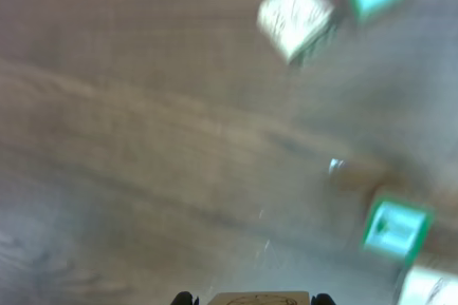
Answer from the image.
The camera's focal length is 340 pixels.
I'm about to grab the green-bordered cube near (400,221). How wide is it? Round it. 3 cm
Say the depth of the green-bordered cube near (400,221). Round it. 18 cm
